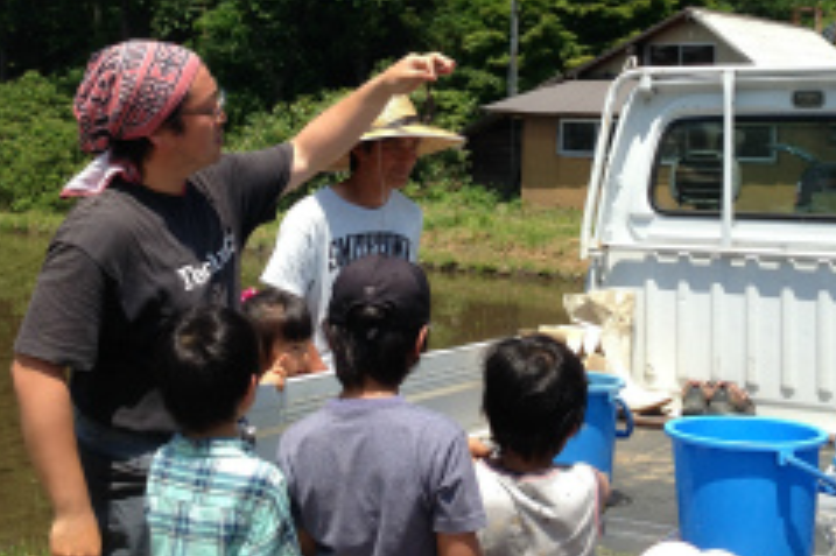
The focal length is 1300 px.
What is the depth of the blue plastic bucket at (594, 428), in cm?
350.2
